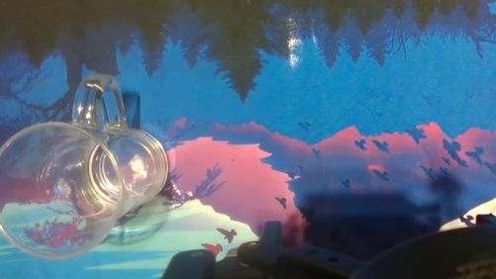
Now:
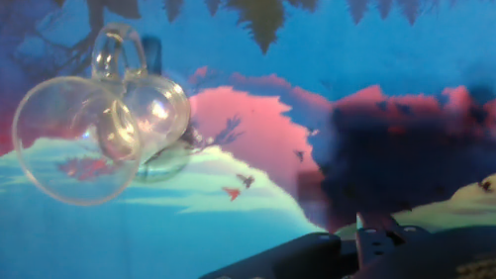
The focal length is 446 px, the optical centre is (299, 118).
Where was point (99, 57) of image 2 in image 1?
[80, 108]
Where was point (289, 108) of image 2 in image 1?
[269, 154]
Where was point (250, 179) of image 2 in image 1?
[233, 232]
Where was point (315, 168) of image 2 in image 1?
[298, 215]
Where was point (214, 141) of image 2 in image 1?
[194, 194]
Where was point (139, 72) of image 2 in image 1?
[118, 125]
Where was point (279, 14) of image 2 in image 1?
[256, 62]
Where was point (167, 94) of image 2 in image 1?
[146, 146]
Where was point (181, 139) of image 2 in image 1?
[160, 194]
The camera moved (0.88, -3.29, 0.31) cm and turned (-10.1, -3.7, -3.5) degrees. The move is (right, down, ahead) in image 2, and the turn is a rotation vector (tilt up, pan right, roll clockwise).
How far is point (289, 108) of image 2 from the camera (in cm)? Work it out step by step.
Same point in image 1: (269, 154)
Lens distortion: small
Without the rotation = (269, 154) rotated by (10.1, 3.7, 3.5) degrees = (298, 74)
Shift in y = 74 − 108 = -34 px
Pixels from centre = 74 − 118 = -44 px
Depth = (focal length × move down − pixels from centre × move ahead) / shift = (446 × (-3.29) − (-44) × 0.31) / (-34) = (-1467.34 − (-13.64)) / (-34) = -1453.7 / (-34) = 42.8 cm
